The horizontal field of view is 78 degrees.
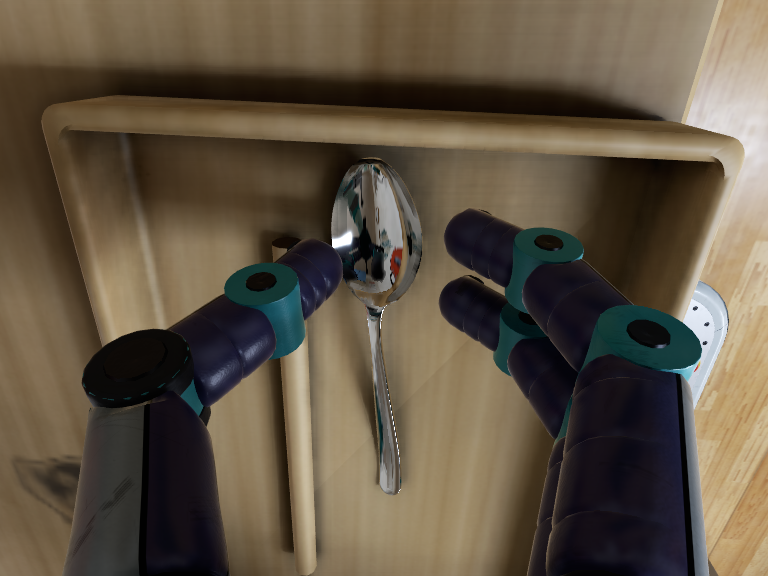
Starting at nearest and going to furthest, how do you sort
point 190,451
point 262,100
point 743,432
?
point 190,451, point 262,100, point 743,432

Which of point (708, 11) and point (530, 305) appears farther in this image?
point (708, 11)

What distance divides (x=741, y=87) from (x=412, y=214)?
1.033m

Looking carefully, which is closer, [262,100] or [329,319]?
[262,100]

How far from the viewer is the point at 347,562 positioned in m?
0.224

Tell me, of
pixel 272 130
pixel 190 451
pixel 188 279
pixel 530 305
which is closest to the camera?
pixel 190 451

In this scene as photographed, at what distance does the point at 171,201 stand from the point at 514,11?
11.3 centimetres

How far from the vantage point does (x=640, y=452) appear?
0.180 feet

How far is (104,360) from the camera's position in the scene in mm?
80

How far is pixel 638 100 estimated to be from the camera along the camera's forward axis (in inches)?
5.21

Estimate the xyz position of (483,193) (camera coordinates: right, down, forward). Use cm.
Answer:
(3.0, -2.8, 14.1)

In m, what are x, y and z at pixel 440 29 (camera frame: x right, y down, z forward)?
(0.015, -0.070, 0.127)

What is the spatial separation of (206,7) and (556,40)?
95 mm

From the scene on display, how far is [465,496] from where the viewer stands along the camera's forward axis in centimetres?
20.0

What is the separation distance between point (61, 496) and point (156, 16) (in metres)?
0.214

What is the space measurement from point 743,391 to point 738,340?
0.160 m

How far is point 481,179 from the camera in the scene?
0.457 ft

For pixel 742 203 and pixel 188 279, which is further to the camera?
pixel 742 203

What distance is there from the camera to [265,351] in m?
0.095

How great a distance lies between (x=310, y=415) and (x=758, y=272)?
1.194 meters

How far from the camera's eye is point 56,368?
18.6cm

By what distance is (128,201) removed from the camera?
5.67 inches

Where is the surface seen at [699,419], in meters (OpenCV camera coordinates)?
(0.811, 0.338, 1.207)
